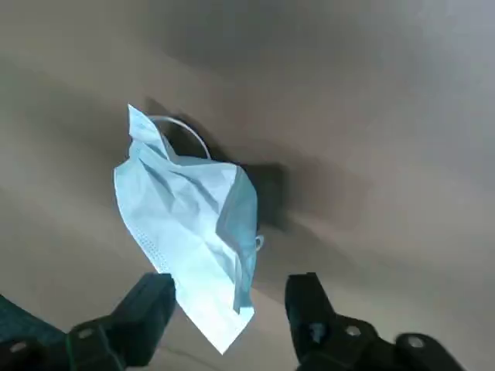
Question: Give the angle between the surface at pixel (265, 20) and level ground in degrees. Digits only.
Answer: 0

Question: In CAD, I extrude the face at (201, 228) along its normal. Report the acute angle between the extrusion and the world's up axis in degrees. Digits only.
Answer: 12

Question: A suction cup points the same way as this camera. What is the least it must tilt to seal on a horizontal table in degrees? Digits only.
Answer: 37

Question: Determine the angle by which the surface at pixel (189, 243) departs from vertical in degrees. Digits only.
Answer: 52

